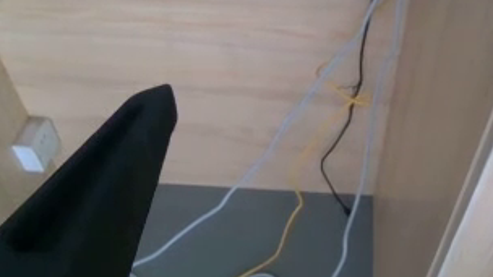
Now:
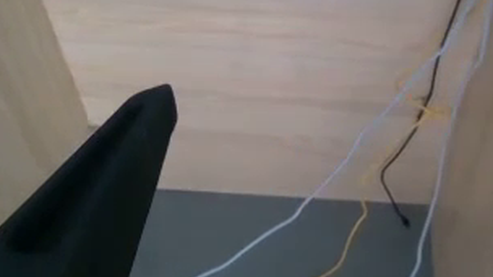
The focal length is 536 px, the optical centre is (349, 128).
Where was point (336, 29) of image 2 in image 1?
[259, 18]
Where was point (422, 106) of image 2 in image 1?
[351, 94]
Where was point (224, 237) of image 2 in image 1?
[165, 227]
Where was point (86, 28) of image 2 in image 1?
[13, 17]
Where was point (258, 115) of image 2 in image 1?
[193, 105]
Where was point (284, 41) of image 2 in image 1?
[209, 29]
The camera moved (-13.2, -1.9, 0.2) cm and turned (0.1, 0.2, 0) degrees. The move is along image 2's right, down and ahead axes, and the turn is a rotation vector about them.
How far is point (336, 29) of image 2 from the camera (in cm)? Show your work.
Same point in image 1: (259, 18)
Lens distortion: small
Corrected for the turn = (259, 18) rotated by (-0.1, -0.2, 0) degrees = (257, 19)
Parallax in x = 257 − 336 = -79 px
Pixels from centre = 257 − 349 = -92 px
Depth = (focal length × move right − pixels from centre × move ahead) / parallax = (536 × (-13.2) − (-92) × 0.2) / (-79) = (-7075.2 − (-18.4)) / (-79) = -7056.8 / (-79) = 89.3 cm
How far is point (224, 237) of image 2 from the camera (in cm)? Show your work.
Same point in image 1: (165, 227)
Lens distortion: small
Corrected for the turn = (165, 227) rotated by (-0.1, -0.2, 0) degrees = (163, 228)
Parallax in x = 163 − 224 = -61 px
Pixels from centre = 163 − 349 = -186 px
Depth = (focal length × move right − pixels from centre × move ahead) / parallax = (536 × (-13.2) − (-186) × 0.2) / (-61) = (-7075.2 − (-37.2)) / (-61) = -7038 / (-61) = 115.4 cm
